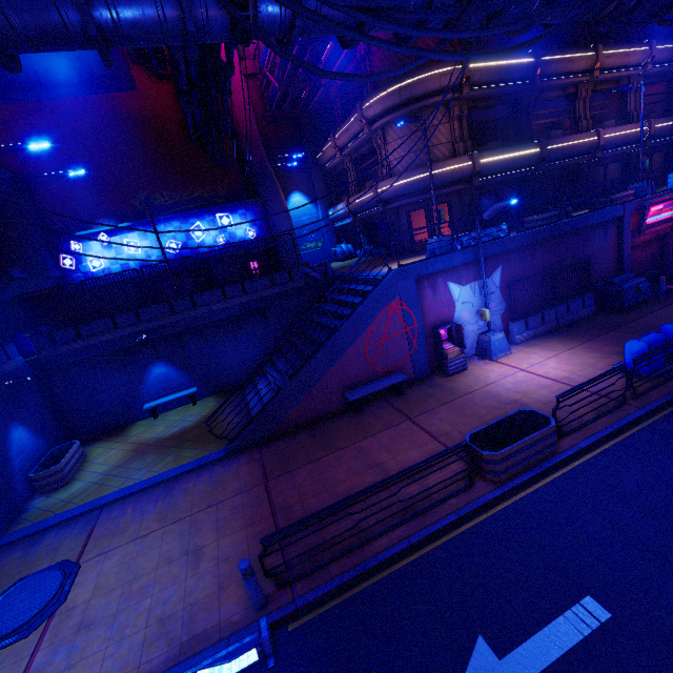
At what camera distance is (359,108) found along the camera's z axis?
2030cm

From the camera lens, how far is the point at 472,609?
18.8 feet

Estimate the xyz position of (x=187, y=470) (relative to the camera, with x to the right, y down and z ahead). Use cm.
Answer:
(-501, 452, 1134)

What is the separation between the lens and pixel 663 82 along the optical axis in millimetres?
24609

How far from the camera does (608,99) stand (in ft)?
75.8

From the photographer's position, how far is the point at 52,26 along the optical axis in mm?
5305

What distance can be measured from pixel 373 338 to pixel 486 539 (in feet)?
24.6

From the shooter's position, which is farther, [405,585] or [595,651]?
[405,585]

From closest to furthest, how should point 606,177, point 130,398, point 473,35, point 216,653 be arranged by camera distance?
1. point 216,653
2. point 473,35
3. point 130,398
4. point 606,177

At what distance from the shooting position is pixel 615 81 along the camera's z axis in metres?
22.9

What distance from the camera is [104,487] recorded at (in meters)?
11.6

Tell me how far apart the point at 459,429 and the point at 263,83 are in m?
29.8

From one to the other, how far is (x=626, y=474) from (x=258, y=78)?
104 ft

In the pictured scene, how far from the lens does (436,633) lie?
5.52 metres

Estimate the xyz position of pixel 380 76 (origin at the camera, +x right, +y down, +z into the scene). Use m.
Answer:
(0.85, -5.10, 6.59)

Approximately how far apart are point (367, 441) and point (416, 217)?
52.6ft

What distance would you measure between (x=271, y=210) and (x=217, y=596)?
20827mm

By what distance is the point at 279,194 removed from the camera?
2272cm

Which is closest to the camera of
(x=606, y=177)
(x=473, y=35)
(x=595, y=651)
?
(x=595, y=651)

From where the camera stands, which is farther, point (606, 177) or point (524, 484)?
point (606, 177)

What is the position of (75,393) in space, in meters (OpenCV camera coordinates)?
(-11.96, 2.62, 15.40)

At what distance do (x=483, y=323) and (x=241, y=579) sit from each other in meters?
12.9

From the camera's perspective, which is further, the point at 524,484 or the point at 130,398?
the point at 130,398
